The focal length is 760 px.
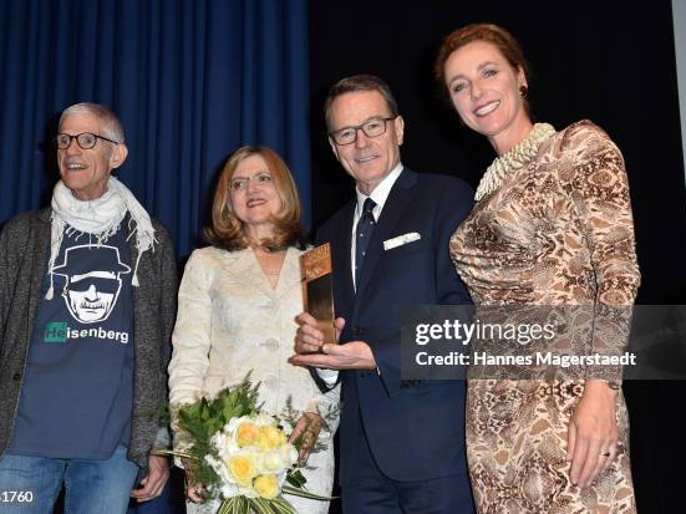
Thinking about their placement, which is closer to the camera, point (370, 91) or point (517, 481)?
point (517, 481)

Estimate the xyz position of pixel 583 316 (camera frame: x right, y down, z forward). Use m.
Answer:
(0.52, 0.13, 1.67)

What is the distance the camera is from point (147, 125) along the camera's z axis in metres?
3.84

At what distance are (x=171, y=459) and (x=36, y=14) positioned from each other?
2637 mm

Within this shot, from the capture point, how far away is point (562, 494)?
5.19 ft

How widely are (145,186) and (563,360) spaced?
2.63 m

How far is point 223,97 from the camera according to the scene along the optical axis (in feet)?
12.6

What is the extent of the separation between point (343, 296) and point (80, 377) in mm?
882

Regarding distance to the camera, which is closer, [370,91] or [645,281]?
[370,91]

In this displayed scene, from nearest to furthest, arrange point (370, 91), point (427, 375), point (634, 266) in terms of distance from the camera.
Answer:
point (634, 266), point (427, 375), point (370, 91)

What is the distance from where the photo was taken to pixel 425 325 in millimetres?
1946

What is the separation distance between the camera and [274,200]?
8.27ft

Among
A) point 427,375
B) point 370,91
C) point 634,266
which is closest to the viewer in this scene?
point 634,266

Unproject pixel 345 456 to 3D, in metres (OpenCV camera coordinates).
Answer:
(0.01, 0.54, 2.04)

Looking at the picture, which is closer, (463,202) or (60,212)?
(463,202)

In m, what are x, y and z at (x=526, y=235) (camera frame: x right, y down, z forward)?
(0.42, -0.05, 1.76)

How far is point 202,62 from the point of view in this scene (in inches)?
153

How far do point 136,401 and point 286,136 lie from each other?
72.9 inches

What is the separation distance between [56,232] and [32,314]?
30 centimetres

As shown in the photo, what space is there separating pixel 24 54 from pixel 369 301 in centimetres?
289

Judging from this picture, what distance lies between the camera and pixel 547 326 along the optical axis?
171cm

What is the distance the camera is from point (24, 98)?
392cm

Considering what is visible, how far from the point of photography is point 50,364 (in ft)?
7.69
